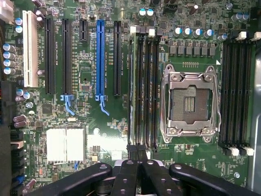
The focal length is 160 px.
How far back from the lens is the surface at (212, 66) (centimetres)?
21.3
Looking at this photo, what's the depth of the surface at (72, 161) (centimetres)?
20.7
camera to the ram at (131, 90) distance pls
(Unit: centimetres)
20.5
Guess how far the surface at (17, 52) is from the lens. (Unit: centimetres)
19.4
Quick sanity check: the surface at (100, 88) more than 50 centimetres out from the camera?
Nope
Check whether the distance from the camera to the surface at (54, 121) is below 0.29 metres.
Yep
